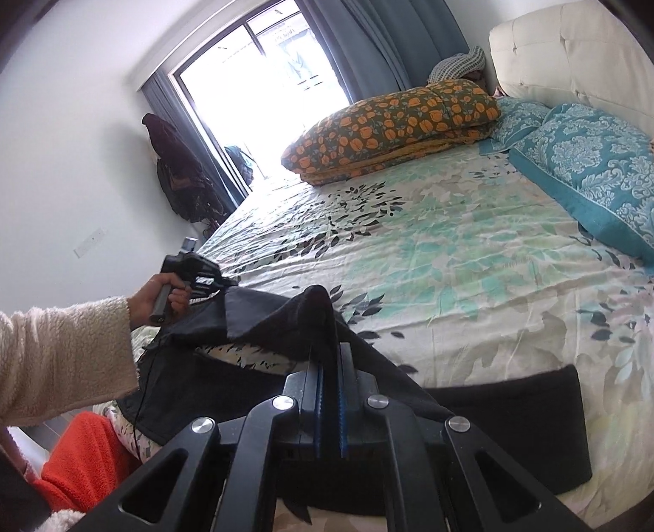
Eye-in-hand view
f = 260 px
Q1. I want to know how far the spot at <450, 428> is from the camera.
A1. 6.1 cm

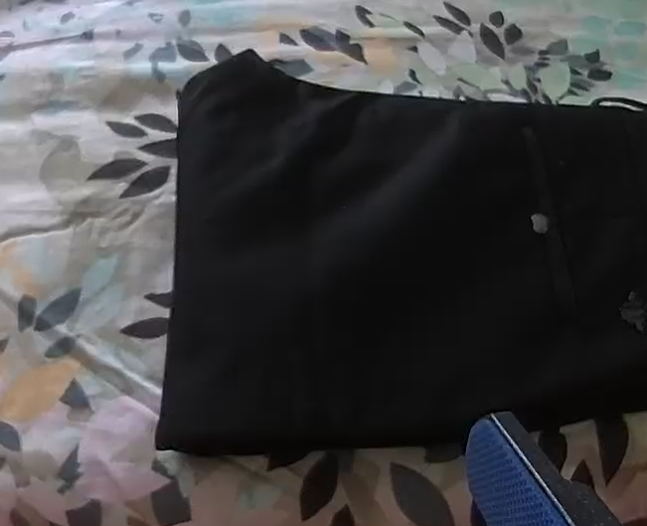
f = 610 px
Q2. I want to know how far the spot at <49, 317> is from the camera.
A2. 32.7 cm

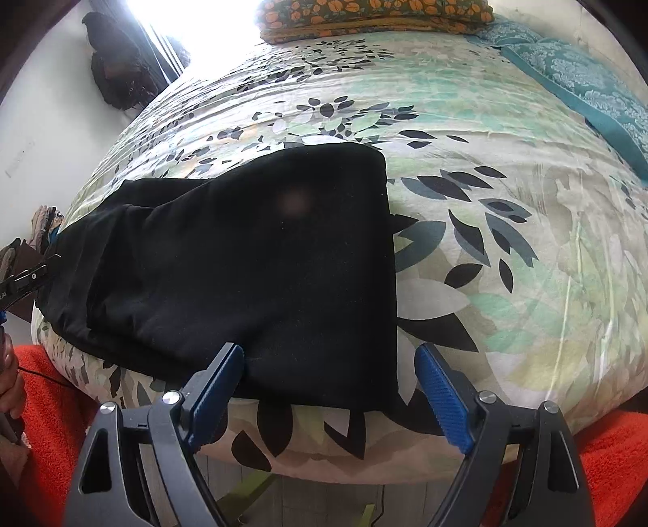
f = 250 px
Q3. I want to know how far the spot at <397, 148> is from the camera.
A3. 21.4 cm

